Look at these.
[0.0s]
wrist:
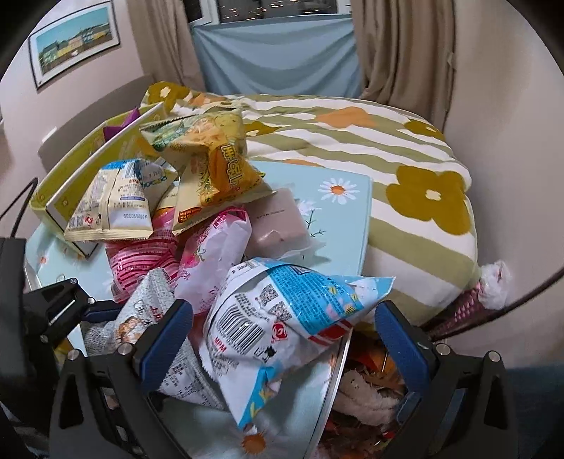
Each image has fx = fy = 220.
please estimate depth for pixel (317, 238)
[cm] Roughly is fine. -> 23 cm
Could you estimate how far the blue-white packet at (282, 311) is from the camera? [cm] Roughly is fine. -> 11 cm
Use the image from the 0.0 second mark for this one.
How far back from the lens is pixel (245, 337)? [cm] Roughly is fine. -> 10 cm
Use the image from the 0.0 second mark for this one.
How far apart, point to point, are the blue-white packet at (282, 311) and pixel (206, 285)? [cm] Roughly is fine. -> 7 cm
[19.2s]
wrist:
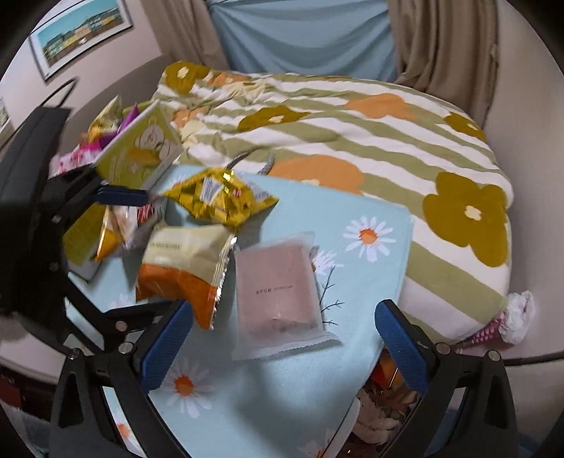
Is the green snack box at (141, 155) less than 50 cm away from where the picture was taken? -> yes
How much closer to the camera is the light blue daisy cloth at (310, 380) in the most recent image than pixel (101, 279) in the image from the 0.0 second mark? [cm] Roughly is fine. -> 8 cm
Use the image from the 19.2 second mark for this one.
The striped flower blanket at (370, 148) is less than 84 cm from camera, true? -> yes
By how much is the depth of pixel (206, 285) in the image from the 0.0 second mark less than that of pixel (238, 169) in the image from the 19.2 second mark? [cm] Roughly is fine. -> 45 cm
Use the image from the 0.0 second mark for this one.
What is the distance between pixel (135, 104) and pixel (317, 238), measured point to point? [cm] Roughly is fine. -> 175 cm
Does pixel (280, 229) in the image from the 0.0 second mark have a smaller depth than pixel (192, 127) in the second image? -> yes
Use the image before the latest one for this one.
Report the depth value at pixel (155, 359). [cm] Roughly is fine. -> 6 cm
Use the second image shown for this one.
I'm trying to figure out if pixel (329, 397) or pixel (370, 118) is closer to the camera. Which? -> pixel (329, 397)
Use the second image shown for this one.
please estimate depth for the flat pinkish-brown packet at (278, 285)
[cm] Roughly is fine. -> 17 cm
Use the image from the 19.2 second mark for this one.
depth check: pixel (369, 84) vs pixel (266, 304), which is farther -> pixel (369, 84)
